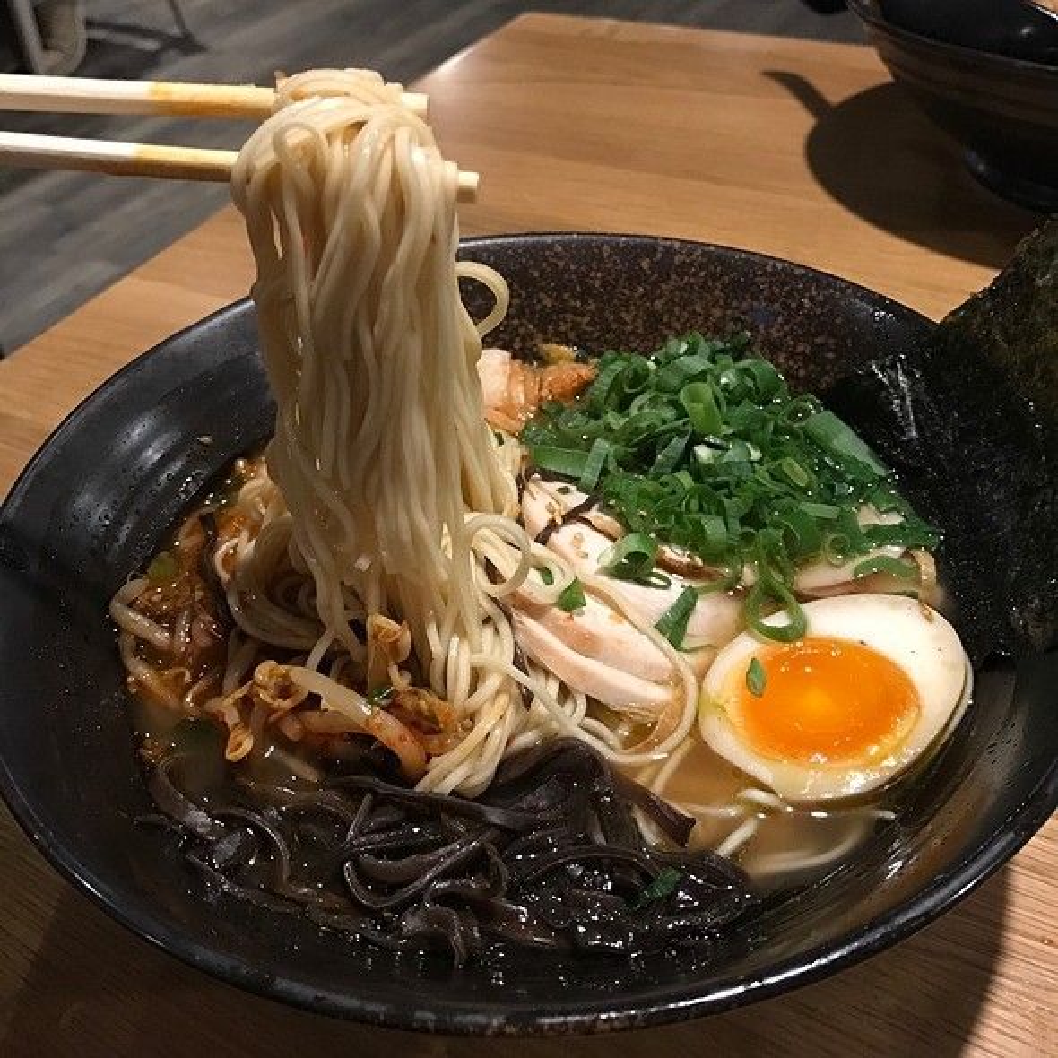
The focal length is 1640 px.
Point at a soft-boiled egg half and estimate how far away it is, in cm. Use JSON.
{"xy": [836, 696], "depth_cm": 31.2}
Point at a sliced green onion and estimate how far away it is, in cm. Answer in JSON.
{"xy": [786, 607], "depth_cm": 32.7}
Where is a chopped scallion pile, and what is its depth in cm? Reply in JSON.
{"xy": [723, 470], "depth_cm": 33.5}
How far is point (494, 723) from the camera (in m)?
0.302
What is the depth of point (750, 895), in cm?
28.2
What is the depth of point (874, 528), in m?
0.333
